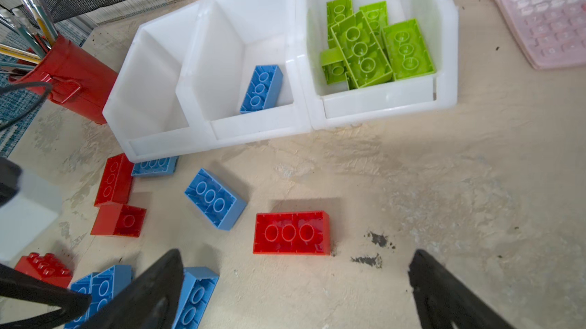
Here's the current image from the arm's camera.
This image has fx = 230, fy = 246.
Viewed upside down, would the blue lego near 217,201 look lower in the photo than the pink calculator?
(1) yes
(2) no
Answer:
2
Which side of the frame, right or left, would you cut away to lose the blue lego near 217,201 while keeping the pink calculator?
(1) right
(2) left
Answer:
2
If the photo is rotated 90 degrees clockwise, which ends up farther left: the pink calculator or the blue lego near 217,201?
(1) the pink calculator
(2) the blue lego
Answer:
2
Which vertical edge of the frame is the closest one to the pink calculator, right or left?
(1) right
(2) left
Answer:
1
